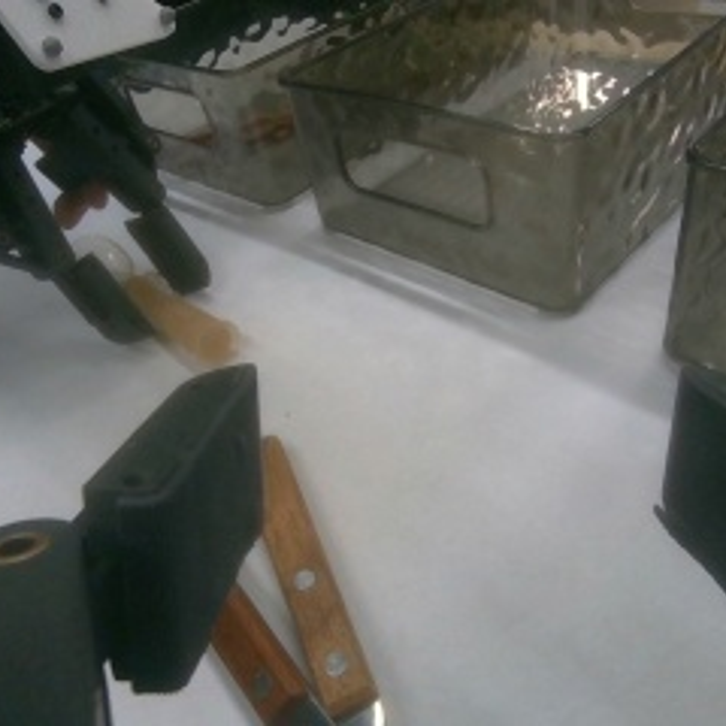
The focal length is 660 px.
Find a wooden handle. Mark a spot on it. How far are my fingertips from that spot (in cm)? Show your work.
Where the fingertips would meet: pixel (456, 401), depth ~ 11.2 cm
Wooden handle: pixel (328, 636), depth ~ 16.7 cm
Forward = object depth - fingertip depth = 16.7 - 11.2 = 5.5 cm
Right of the fingertips ~ -2.8 cm
Down from the fingertips ~ 6.3 cm
Distance = sqrt(forward**2 + right**2 + down**2) = sqrt(5.5**2 + (-2.8)**2 + 6.3**2) = 8.8 cm
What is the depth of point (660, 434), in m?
0.215
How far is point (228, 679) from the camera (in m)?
0.176
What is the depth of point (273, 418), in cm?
24.6
